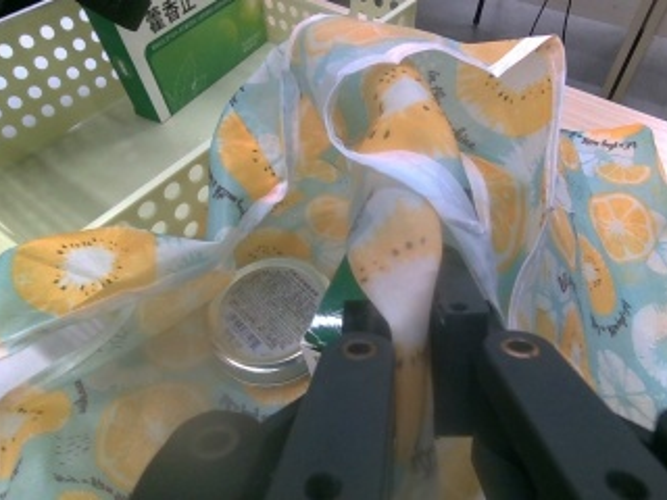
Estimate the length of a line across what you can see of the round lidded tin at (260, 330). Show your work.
True span ≈ 5.9 cm
Edges: (249, 382), (277, 259)
Span in the image = √((277 − 249)² + (382 − 259)²) = 126 px
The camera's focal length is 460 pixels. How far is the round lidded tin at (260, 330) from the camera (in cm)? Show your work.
Depth = focal length × true span / span in the image = 460 × 5.9 / 126 = 21.5 cm
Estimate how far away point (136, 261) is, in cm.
17.3
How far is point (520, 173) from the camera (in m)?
0.155
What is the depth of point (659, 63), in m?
1.509
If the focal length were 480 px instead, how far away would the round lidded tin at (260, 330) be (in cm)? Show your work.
Depth = focal length × true span / span in the image = 480 × 5.9 / 126 = 22.5 cm
